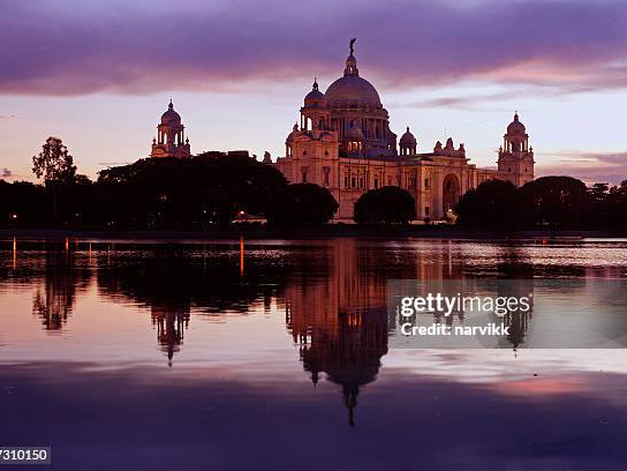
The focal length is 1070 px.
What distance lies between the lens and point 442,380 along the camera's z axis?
47.1 feet

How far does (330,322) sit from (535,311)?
5252 mm

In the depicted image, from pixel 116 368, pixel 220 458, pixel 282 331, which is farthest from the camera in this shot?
pixel 282 331

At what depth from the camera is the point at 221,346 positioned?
17.8m

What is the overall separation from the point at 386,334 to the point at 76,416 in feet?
27.6

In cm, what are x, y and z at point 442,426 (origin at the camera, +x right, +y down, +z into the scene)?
(139, 206, 1160)

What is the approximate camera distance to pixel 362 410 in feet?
40.6

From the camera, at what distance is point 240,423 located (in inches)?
462

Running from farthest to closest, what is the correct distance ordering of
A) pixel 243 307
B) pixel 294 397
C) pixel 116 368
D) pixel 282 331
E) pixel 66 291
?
1. pixel 66 291
2. pixel 243 307
3. pixel 282 331
4. pixel 116 368
5. pixel 294 397

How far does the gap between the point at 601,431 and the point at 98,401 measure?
19.1 feet

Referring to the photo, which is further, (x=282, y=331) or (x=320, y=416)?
(x=282, y=331)

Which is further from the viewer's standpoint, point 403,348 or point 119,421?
point 403,348

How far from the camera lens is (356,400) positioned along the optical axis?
12964mm

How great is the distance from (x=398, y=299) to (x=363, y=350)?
33.5 feet

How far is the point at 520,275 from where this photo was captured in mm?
38118

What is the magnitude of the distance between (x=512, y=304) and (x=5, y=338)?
12407 mm

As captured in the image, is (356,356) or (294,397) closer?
(294,397)

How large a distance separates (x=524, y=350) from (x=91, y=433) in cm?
844

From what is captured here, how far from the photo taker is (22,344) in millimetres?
18095

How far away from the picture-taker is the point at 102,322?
21.7 m

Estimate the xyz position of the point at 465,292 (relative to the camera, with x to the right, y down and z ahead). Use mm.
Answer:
(4177, 1573, 29570)

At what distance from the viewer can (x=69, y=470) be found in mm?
9968

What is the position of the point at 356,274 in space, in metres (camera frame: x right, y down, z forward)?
(1.53, 1.37, 38.11)
